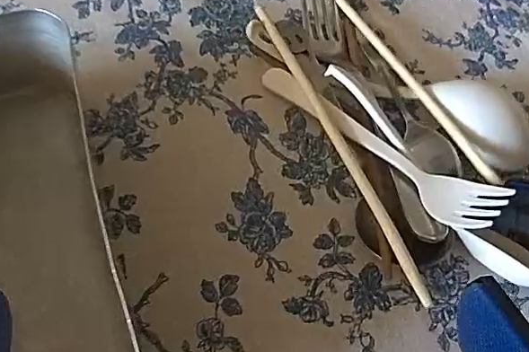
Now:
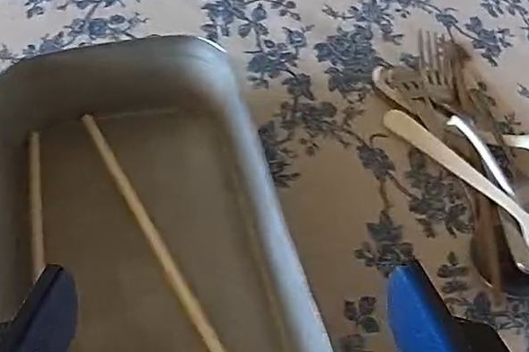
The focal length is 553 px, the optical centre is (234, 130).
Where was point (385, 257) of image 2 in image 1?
[252, 229]
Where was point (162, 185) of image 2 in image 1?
[14, 168]
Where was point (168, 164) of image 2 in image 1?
[22, 146]
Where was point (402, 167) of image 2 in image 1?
[278, 129]
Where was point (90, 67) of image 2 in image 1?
out of view
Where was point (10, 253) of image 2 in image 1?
out of view
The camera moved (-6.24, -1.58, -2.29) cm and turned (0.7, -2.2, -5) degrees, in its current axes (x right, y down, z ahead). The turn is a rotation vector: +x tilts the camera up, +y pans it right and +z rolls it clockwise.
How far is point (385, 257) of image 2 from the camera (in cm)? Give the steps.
Same point in image 1: (252, 229)
Lens distortion: too large to triangulate
Depth by eye ≈ 26.4 cm
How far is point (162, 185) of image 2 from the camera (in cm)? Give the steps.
Same point in image 1: (14, 168)
Lens distortion: too large to triangulate
Depth by eye ≈ 28.5 cm
